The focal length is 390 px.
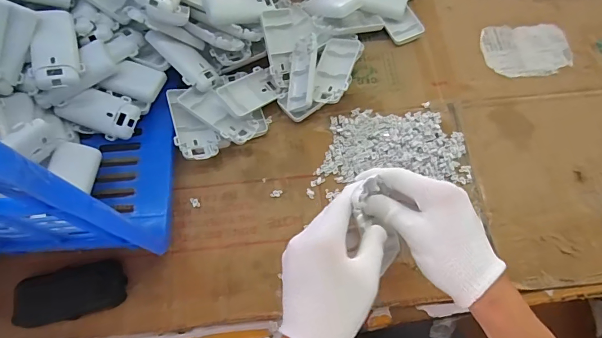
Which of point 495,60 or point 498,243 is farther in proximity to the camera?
point 495,60

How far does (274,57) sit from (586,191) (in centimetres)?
40.3

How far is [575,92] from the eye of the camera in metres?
0.493

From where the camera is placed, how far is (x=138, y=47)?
0.465m

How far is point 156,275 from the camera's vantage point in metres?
0.433

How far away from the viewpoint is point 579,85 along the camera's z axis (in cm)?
49.7

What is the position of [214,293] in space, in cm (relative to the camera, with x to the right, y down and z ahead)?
(-9.5, 13.7, 42.6)

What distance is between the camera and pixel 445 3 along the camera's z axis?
1.821 ft

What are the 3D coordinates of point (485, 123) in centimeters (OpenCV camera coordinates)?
(23.0, -5.6, 48.5)

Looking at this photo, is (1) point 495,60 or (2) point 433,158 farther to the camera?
(1) point 495,60

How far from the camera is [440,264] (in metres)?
0.310

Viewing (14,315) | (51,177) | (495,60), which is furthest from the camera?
(495,60)

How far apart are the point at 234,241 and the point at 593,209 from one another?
0.413 metres

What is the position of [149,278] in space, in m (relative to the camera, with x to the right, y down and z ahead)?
(-0.168, 0.121, 0.431)

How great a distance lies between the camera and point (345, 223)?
33.0cm

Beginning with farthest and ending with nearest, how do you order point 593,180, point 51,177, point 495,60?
point 495,60 → point 593,180 → point 51,177

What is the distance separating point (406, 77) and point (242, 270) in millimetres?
321

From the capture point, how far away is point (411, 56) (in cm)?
52.3

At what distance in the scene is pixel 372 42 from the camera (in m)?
0.533

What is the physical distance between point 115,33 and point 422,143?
387mm

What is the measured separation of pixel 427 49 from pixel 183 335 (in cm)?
46.7

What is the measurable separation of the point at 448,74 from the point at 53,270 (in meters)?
0.527
